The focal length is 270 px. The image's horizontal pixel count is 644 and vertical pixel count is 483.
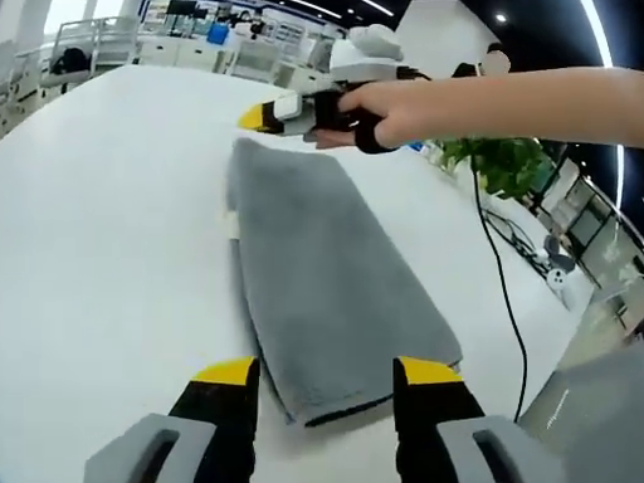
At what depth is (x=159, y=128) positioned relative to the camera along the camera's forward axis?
349mm

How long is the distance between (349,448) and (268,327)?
10.0cm

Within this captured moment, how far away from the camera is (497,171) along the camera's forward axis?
646mm

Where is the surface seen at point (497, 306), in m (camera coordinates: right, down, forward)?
(0.267, 0.101, 0.336)

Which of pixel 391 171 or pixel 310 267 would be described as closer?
pixel 310 267

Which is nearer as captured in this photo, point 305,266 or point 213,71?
point 305,266

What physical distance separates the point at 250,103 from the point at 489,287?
2.249 ft

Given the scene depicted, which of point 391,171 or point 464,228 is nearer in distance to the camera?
point 464,228

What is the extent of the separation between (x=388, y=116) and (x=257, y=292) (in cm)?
18.5

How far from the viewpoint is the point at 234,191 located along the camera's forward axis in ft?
0.962

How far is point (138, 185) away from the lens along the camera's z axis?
0.787 ft

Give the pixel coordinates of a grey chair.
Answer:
(598, 424)

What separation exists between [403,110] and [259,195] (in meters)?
0.179

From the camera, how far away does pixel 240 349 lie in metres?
0.167

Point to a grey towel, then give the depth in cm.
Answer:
[321, 274], 23.7 cm

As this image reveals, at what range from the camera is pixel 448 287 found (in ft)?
1.052

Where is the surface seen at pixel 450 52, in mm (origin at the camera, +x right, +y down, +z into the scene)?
(1634, -2478, 2523)

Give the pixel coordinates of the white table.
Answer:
[69, 247]

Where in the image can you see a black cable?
(506, 297)

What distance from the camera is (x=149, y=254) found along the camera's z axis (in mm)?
188

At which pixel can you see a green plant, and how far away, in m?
(503,160), 0.636 m

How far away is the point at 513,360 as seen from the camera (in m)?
0.254
